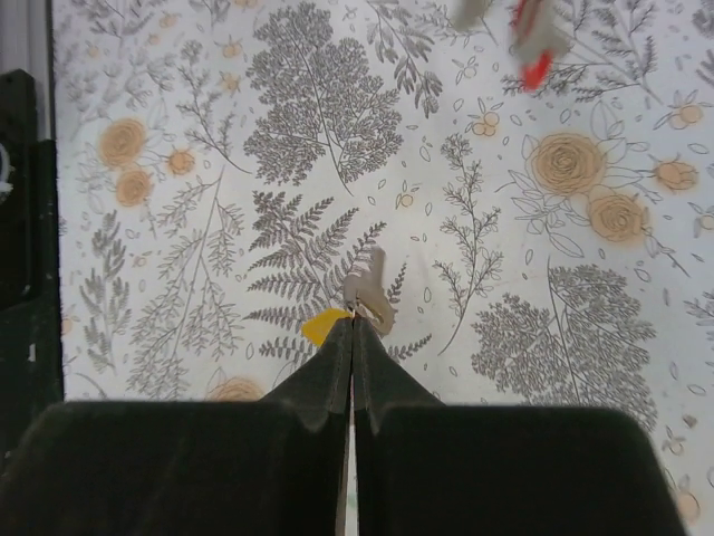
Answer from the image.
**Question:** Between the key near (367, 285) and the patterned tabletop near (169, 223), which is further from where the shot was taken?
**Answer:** The patterned tabletop

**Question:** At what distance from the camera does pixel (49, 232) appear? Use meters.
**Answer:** 0.313 meters

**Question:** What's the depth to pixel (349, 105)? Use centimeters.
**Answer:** 28.7 centimeters

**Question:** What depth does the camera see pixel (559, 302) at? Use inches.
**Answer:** 9.1 inches

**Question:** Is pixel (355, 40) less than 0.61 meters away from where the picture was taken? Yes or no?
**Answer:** Yes

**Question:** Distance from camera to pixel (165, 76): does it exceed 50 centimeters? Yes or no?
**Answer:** No

